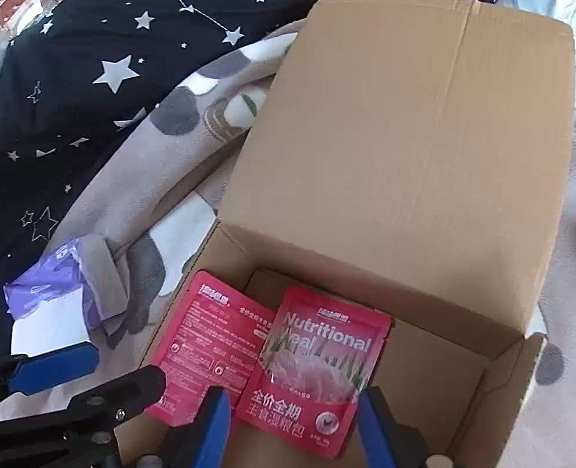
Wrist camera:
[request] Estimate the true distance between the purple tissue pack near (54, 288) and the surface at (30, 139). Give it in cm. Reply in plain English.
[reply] Just about 18.2 centimetres.
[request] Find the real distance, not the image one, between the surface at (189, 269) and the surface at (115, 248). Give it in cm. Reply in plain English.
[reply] roughly 16.2 centimetres
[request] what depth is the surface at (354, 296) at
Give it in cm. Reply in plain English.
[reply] Roughly 26.1 centimetres.
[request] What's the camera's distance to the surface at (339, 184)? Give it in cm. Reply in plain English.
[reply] Roughly 22.5 centimetres from the viewpoint.
